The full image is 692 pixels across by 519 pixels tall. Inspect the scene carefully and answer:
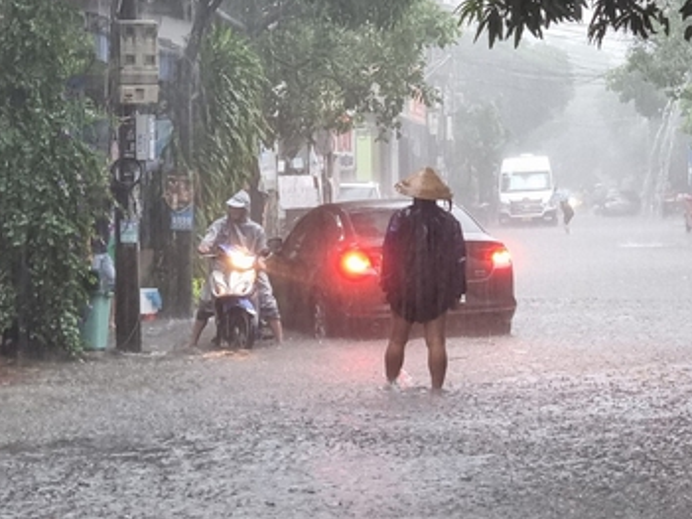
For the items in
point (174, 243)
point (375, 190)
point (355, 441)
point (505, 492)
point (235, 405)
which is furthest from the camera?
point (375, 190)

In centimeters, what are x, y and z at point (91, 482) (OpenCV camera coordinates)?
(-133, 116, 1035)

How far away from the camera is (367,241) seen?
65.7 feet

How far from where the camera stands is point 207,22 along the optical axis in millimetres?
25874

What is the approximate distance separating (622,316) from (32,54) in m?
8.94

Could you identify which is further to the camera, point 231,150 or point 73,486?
point 231,150

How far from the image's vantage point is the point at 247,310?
760 inches

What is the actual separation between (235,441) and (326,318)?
830 centimetres

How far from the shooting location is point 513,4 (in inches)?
438

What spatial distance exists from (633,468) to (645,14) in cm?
271

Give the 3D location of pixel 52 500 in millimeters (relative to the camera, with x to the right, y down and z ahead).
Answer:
(-1447, 1184, 9769)

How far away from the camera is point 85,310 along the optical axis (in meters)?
18.6

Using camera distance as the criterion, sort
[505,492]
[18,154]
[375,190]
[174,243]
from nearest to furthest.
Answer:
[505,492], [18,154], [174,243], [375,190]

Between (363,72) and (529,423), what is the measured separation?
23534 mm

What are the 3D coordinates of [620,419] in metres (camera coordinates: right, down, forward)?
(1.77, 1.03, 12.81)

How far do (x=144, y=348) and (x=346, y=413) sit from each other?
7.24 meters

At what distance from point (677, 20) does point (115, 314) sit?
33663 millimetres

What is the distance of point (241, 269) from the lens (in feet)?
63.1

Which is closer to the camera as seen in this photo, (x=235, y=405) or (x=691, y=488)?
(x=691, y=488)

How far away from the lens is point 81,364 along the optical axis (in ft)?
58.4

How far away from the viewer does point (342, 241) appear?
20.1 metres

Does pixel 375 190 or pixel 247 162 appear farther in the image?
pixel 375 190

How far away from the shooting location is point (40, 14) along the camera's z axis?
17805mm
